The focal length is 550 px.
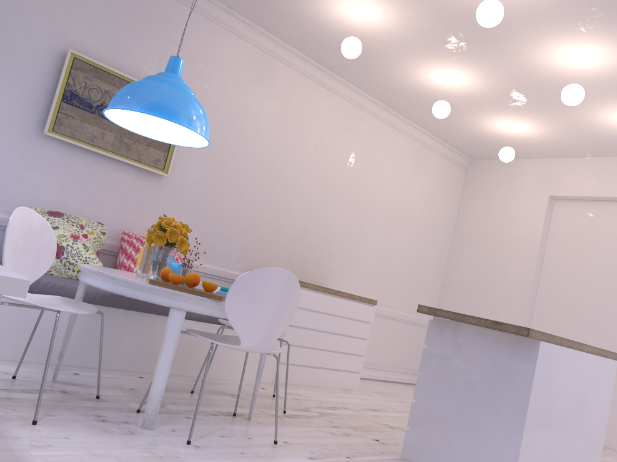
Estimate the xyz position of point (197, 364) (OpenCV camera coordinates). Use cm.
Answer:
(-79, 95, 393)

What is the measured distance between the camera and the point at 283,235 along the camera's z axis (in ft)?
17.4

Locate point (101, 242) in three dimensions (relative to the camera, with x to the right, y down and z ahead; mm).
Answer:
(-1448, 83, 3870)

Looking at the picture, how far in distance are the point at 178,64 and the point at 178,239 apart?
952mm

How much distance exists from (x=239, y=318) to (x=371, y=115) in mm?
3923

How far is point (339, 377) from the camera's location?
16.2 ft

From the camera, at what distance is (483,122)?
19.2 feet

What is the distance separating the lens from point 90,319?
134 inches

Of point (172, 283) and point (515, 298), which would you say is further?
point (515, 298)

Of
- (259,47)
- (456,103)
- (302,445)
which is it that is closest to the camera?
(302,445)

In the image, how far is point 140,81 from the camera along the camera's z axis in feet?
9.14

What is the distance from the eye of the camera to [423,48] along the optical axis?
456 centimetres

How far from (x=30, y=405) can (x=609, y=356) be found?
3099 mm

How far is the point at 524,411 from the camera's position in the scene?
8.71 feet

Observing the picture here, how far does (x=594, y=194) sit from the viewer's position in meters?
5.95

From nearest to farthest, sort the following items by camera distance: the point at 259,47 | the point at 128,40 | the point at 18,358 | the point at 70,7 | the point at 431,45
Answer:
the point at 18,358 < the point at 70,7 < the point at 128,40 < the point at 431,45 < the point at 259,47

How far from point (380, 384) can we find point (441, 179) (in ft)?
8.58

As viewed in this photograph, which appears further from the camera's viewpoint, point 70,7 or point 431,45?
point 431,45

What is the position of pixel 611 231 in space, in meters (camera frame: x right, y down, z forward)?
(3.20, 0.01, 5.87)

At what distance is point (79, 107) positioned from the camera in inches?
155

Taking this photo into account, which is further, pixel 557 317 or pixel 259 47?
pixel 557 317

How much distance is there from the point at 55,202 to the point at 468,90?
3.67 m

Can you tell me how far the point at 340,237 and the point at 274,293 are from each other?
10.6ft
